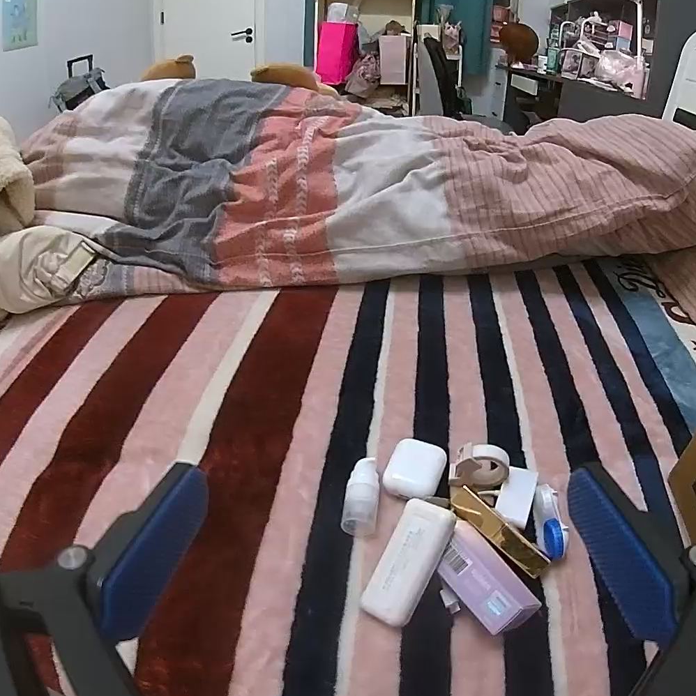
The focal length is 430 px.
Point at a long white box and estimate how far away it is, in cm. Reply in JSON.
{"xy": [408, 561], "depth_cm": 24.3}
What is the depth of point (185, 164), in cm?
56.0
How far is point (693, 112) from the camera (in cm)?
96.5
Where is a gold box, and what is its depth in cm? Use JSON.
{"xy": [495, 526], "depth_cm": 28.6}
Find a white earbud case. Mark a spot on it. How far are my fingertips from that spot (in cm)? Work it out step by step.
Where the fingertips would meet: pixel (387, 452), depth: about 13.1 cm
White earbud case: pixel (413, 469), depth: about 32.3 cm
Ahead = object depth - fingertip depth = 32.3 - 13.1 = 19.2 cm
Right of the fingertips: about 2.0 cm
Down from the fingertips: about 6.5 cm
Distance = sqrt(ahead^2 + right^2 + down^2) = sqrt(19.2^2 + 2.0^2 + 6.5^2) = 20.4 cm
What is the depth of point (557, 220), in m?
0.513
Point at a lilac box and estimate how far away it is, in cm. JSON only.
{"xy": [487, 582], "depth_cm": 22.6}
